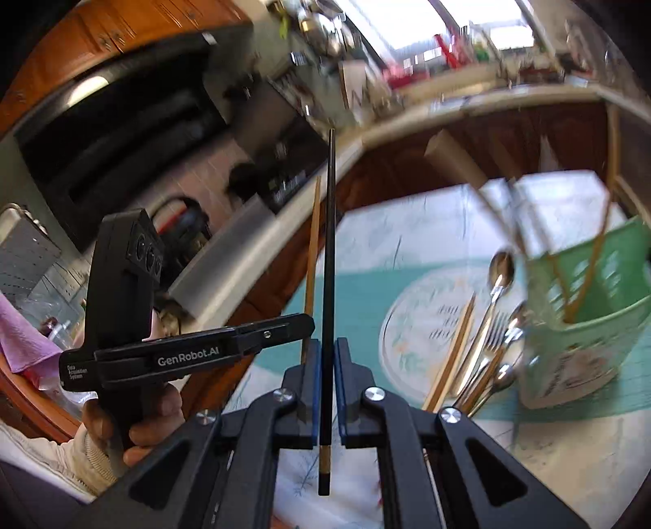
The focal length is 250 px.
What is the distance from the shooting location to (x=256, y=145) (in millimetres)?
1051

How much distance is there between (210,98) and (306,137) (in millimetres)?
593

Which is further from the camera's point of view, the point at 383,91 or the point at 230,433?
the point at 383,91

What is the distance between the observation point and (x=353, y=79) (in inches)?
36.06

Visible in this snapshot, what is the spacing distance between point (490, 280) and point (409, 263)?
0.155 meters

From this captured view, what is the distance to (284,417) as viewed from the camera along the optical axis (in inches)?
2.86

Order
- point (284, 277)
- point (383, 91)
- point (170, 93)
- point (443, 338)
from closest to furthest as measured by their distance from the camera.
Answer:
1. point (443, 338)
2. point (284, 277)
3. point (170, 93)
4. point (383, 91)

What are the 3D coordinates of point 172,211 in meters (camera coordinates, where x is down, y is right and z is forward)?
(-0.204, -0.456, 0.622)

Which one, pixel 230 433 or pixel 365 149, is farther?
pixel 365 149

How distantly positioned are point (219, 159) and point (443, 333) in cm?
119.1

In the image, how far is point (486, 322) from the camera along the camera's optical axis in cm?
24.8

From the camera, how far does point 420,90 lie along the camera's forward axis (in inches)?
40.36

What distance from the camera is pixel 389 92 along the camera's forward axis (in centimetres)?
111.8

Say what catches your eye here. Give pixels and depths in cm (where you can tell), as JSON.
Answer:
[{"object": "round glass plate", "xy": [411, 326]}, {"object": "fork", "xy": [494, 331], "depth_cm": 23.5}, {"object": "green utensil holder", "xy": [590, 321]}, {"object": "pale chopstick", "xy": [453, 349], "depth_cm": 25.2}, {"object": "black chopstick", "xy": [329, 252]}]

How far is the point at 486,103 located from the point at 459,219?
2.028ft

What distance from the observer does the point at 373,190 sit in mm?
989

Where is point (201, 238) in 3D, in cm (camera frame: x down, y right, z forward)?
(-12.1, -36.1, 65.2)

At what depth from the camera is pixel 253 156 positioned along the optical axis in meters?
1.126
